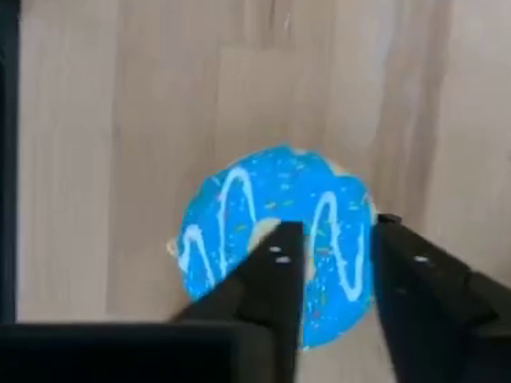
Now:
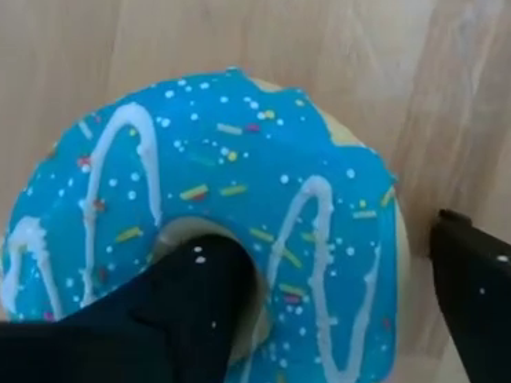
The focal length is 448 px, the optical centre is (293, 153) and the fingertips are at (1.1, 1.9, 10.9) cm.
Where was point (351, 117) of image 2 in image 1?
[343, 160]
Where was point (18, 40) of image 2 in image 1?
[168, 141]
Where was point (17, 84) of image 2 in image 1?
[169, 163]
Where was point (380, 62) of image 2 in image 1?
[357, 130]
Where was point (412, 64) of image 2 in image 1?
[374, 128]
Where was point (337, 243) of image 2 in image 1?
[342, 223]
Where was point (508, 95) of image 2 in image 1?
[430, 138]
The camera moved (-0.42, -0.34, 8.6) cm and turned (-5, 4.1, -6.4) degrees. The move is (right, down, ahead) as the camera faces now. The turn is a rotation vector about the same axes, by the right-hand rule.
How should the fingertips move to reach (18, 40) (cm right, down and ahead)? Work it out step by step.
Same point in image 1: (168, 141)
Lens distortion: small
Corrected for the turn = (168, 141) rotated by (5, -4.1, 6.4) degrees = (136, 85)
Parallax in x = 136 − 18 = 118 px
Pixels from centre = 136 − 293 = -157 px
Depth = (focal length × move right − pixels from centre × move ahead) ÷ parallax = (448 × (-0.42) − (-157) × 8.6) ÷ 118 = (-188.16 − (-1350.2)) ÷ 118 = 1162.04 ÷ 118 = 9.8 cm
Right of the camera = (x − centre x) × depth ÷ focal length = (18 − 293) × 9.8 ÷ 448 = -6.0 cm
Down from the camera = (y − centre y) × depth ÷ focal length = (40 − 153) × 9.8 ÷ 448 = -2.5 cm
From the fingertips = (right, down, depth) − fingertips = (-6.0, -2.5, 9.8) − (1.1, 1.9, 10.9) = (-7.1, -4.4, -1.1) cm
Would the fingertips close on that exact spot? no
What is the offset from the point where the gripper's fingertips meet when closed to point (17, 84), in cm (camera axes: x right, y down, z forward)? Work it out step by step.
Same point in image 1: (169, 163)
Lens distortion: small
Corrected for the turn = (169, 163) rotated by (5, -4.1, 6.4) degrees = (135, 108)
Parallax in x = 135 − 17 = 118 px
Pixels from centre = 135 − 293 = -158 px
Depth = (focal length × move right − pixels from centre × move ahead) ÷ parallax = (448 × (-0.42) − (-158) × 8.6) ÷ 118 = (-188.16 − (-1358.8)) ÷ 118 = 1170.64 ÷ 118 = 9.9 cm
Right of the camera = (x − centre x) × depth ÷ focal length = (17 − 293) × 9.9 ÷ 448 = -6.1 cm
Down from the camera = (y − centre y) × depth ÷ focal length = (84 − 153) × 9.9 ÷ 448 = -1.5 cm
From the fingertips = (right, down, depth) − fingertips = (-6.1, -1.5, 9.9) − (1.1, 1.9, 10.9) = (-7.2, -3.4, -1.0) cm
Would the fingertips close on that exact spot? no
